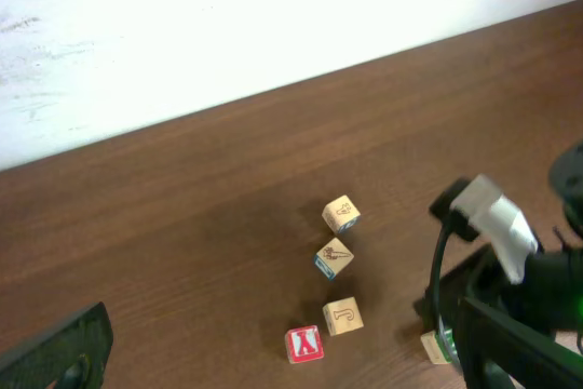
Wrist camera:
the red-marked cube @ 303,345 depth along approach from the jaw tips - 0.169 m.
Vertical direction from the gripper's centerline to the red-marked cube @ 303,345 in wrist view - Down.
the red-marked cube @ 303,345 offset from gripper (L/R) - 0.019 m right.
